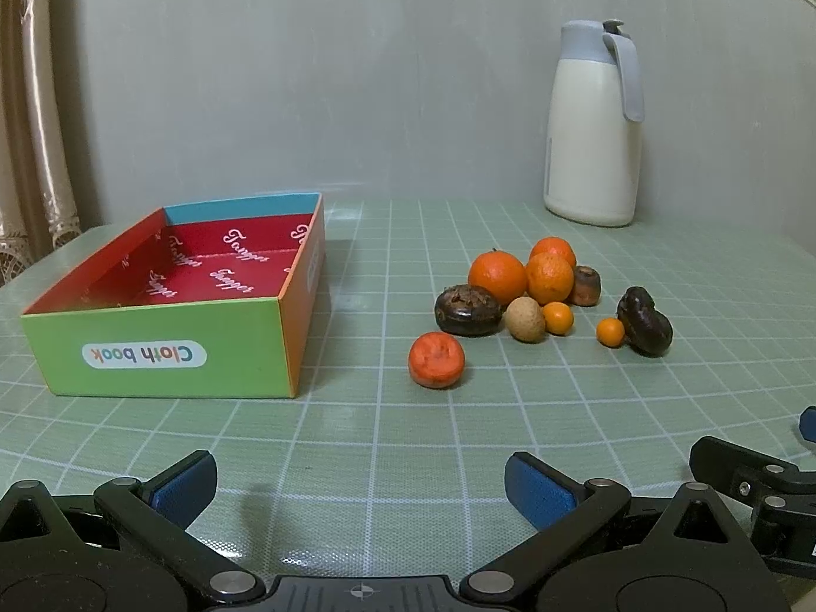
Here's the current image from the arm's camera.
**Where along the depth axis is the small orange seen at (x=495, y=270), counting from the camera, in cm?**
28.4 cm

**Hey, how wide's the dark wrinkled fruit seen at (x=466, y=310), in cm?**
4.2 cm

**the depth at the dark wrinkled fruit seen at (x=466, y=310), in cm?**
26.3 cm

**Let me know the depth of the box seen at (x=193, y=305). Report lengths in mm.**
193 mm

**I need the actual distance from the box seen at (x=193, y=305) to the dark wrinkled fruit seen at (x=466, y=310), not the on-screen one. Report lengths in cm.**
15.8 cm

